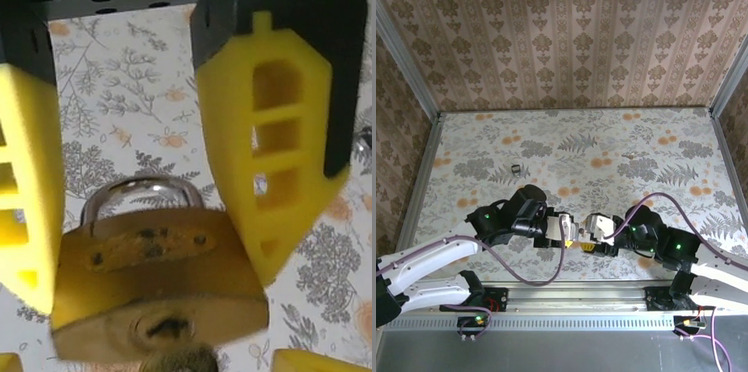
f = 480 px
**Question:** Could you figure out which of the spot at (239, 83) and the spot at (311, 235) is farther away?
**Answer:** spot at (311, 235)

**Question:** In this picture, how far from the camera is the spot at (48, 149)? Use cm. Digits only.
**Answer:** 10.9

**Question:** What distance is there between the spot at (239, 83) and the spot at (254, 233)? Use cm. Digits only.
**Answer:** 3.5

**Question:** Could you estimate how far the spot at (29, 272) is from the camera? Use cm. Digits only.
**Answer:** 10.8

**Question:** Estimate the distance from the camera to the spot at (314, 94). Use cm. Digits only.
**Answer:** 9.6

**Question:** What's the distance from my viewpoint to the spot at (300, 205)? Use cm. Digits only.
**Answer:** 10.8

